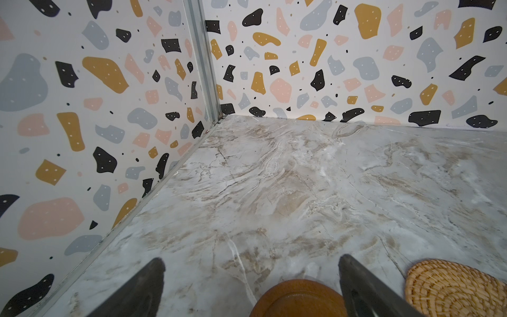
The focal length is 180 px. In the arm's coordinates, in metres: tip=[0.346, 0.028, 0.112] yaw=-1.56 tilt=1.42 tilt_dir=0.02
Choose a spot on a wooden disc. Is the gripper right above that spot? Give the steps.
Wooden disc: pixel (299, 299)
Spot straight below the gripper: below the image
Offset right in the image: about 0.037 m
Offset up in the image: about 0.018 m
Image right, in the arm's axes = (cos(yaw), sin(yaw)) = (cos(-1.56), sin(-1.56)) = (0.011, -1.000)
Image up, in the arm's axes = (-sin(yaw), cos(yaw)) = (1.000, 0.011)
Move = offset right * image right + offset up * image up = 0.037 * (0.011, -1.000) + 0.018 * (1.000, 0.011) = (0.018, -0.037) m
Goal = tip + move = (0.346, 0.028) + (0.018, -0.037) = (0.364, -0.009) m
Distance to move = sqrt(0.018^2 + (-0.037)^2) = 0.041 m
Lined up (within 0.02 m)? 0.041 >= 0.02, so no
